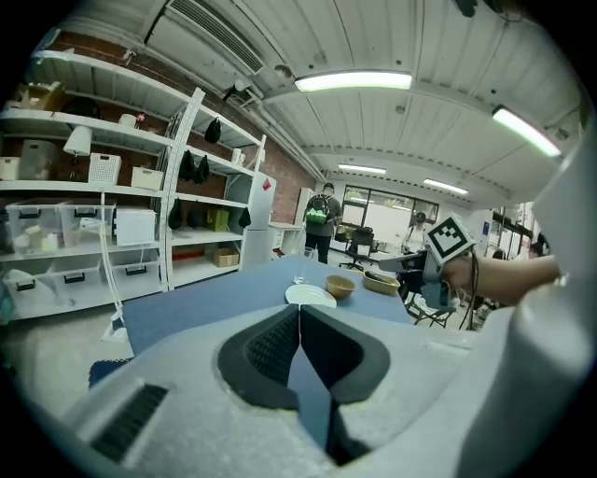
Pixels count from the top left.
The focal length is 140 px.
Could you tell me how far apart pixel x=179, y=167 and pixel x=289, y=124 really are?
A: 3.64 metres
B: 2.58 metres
B
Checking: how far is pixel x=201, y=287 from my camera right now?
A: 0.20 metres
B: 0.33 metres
B
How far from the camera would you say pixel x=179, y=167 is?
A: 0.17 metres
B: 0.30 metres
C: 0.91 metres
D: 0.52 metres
C
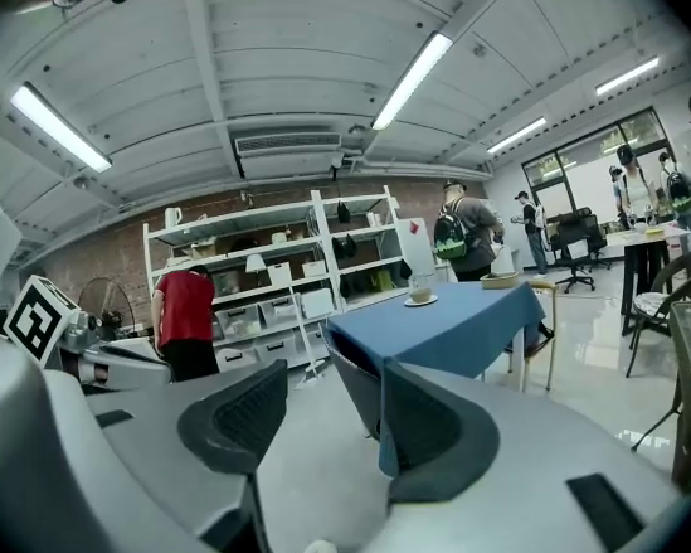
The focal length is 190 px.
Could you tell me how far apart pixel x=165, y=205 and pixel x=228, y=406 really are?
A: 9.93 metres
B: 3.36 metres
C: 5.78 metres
B
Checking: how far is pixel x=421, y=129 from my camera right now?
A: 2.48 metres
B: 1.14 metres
A
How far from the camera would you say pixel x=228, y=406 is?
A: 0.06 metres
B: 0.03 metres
A
